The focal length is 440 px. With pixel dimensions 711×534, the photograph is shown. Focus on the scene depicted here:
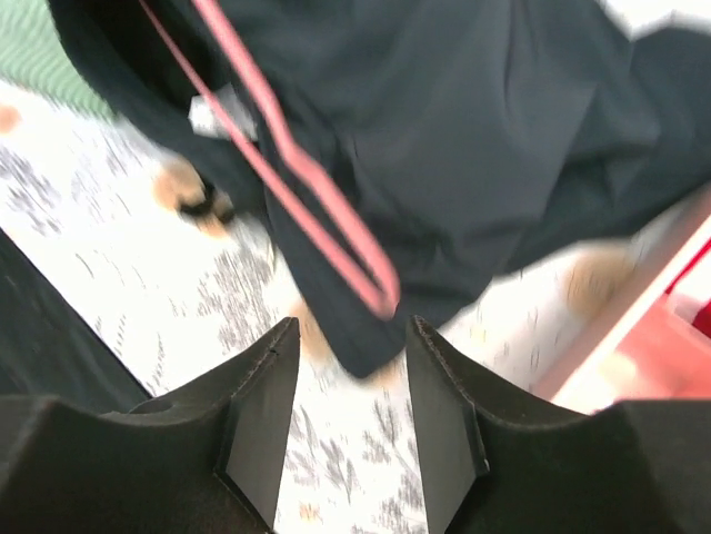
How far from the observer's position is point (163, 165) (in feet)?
1.046

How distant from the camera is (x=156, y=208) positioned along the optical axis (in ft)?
1.027

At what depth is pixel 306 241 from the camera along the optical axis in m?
0.235

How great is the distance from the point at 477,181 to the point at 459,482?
0.479ft

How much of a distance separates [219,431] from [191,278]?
0.252 m

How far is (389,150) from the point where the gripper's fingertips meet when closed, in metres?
0.094

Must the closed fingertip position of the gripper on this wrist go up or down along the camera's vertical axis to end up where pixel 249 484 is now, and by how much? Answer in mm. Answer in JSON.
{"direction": "down", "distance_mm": 20}

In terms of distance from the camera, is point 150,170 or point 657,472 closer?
point 657,472

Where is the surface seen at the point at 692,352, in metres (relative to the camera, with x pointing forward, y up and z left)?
(0.193, -0.036, -0.150)

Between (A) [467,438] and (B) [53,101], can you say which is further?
(B) [53,101]

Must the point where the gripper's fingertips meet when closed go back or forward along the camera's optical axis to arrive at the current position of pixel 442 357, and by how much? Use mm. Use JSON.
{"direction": "back", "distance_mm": 46}

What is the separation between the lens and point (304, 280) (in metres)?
0.242

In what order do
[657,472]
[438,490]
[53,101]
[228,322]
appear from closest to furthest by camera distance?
[657,472] → [438,490] → [228,322] → [53,101]

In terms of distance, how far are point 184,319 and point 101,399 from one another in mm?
79

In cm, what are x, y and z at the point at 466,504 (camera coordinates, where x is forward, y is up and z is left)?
(6.9, -3.7, -1.8)

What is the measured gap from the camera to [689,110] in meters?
0.249

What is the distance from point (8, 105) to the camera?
0.355 metres

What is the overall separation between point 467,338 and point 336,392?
0.281 ft

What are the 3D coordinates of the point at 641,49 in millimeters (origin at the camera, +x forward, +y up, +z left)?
(265, 137, -176)

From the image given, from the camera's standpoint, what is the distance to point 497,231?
199 millimetres

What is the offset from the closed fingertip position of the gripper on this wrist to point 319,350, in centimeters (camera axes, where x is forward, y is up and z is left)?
(12.5, -3.0, 2.1)

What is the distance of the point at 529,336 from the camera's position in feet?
0.834

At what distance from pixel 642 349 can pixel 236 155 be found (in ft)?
0.810

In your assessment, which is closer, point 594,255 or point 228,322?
point 594,255

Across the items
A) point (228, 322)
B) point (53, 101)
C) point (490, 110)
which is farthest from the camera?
point (53, 101)

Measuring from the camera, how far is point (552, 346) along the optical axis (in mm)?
251

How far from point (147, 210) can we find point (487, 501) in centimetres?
31.3
